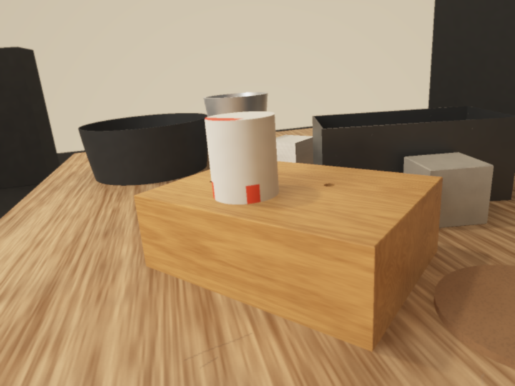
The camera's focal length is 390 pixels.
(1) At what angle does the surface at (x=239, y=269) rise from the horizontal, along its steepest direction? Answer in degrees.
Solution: 90°
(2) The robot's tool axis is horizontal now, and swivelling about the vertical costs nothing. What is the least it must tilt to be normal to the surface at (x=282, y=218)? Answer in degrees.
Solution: 90°
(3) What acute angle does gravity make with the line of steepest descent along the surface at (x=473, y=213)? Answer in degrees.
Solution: 0°
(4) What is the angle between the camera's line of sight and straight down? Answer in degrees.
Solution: 72°
